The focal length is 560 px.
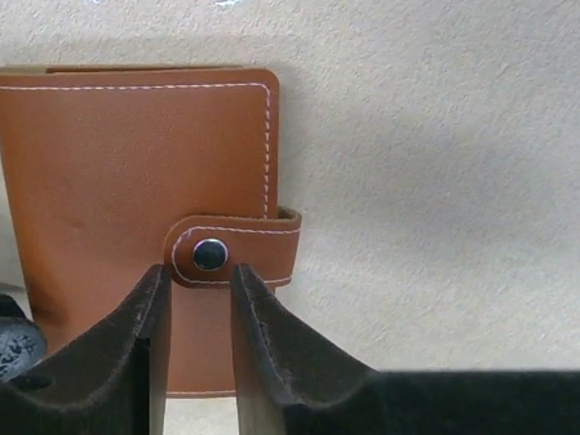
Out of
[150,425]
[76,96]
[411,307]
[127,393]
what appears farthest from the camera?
[411,307]

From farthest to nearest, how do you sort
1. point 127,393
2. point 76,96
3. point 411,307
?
point 411,307 → point 76,96 → point 127,393

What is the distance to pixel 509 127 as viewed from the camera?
0.17 meters

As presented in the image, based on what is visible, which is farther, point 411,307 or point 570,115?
point 411,307

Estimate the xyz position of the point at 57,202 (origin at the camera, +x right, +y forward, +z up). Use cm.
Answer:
(-6.6, 15.3, 0.4)

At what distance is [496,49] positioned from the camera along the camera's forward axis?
0.16 meters

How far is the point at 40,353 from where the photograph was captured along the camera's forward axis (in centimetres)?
15.3

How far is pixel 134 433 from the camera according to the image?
0.267ft

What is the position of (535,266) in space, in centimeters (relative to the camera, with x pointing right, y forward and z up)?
(7.6, 18.9, -1.5)

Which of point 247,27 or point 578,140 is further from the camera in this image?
point 578,140

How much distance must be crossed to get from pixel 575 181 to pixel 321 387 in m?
0.13

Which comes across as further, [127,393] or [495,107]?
[495,107]

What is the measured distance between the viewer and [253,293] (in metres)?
0.12

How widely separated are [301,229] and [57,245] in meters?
0.07

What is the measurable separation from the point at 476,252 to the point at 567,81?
0.06 m

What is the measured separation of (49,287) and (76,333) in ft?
0.06

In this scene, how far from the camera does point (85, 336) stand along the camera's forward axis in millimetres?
91

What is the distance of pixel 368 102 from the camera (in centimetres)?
16.1

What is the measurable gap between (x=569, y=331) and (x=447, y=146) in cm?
8.2

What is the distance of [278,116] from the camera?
15.1cm

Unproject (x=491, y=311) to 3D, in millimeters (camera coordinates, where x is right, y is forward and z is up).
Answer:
(65, 196, -31)

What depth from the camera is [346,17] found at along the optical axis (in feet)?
0.49

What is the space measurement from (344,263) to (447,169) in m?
0.04
